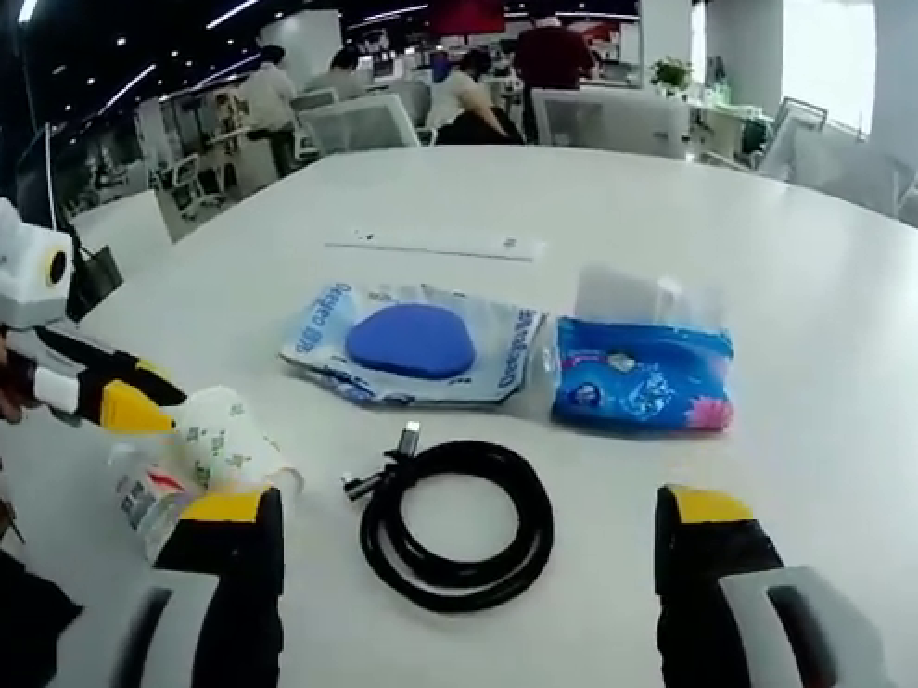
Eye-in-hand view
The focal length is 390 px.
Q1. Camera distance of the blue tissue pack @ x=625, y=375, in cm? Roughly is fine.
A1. 26

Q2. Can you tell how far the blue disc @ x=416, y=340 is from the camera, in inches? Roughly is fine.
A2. 13

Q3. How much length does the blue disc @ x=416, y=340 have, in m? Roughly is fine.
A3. 0.11

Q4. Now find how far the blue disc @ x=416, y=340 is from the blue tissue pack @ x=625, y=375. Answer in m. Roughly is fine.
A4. 0.17

